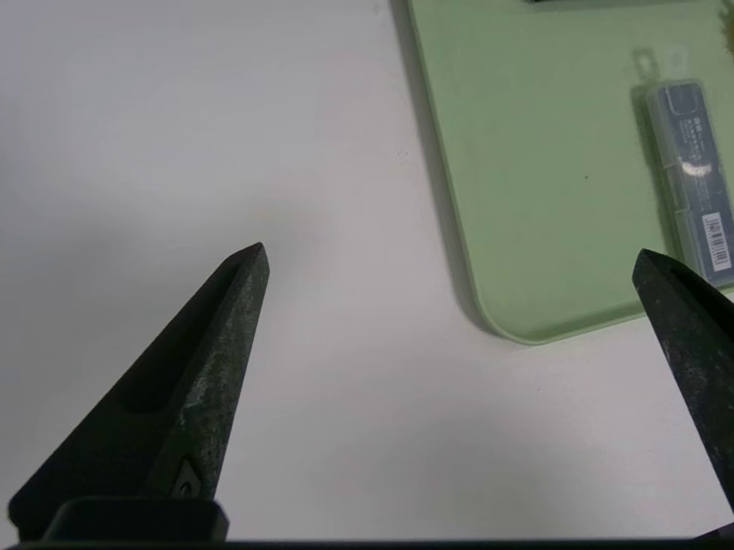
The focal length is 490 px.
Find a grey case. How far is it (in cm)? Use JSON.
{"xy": [696, 179], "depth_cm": 28.8}
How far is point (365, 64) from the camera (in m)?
0.267
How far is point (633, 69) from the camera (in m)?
0.301
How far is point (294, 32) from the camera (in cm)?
26.0
